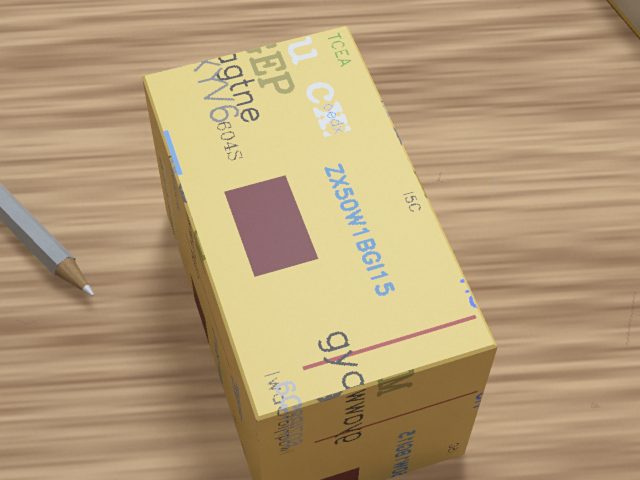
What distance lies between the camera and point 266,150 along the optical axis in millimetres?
330

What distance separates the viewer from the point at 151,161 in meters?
0.419

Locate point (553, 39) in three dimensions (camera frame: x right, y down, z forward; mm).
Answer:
(91, -78, 453)

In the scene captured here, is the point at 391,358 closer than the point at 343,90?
Yes

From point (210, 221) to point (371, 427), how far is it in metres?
0.071

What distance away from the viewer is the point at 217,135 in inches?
13.09

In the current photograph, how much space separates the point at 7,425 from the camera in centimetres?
36.4

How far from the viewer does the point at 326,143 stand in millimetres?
332

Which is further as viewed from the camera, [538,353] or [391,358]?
[538,353]

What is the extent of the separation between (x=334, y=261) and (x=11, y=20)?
0.211 metres

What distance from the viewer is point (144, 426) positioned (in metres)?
0.365

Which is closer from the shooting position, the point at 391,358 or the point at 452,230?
the point at 391,358

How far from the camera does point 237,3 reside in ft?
1.512

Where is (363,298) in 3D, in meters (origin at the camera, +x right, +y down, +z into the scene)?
(0.011, 0.015, 0.305)

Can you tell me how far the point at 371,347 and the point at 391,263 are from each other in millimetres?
26

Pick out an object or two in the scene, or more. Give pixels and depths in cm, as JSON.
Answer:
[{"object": "box", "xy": [317, 264], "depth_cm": 31.0}]

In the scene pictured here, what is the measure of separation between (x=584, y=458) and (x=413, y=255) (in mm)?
98

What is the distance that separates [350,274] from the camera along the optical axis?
12.15 inches
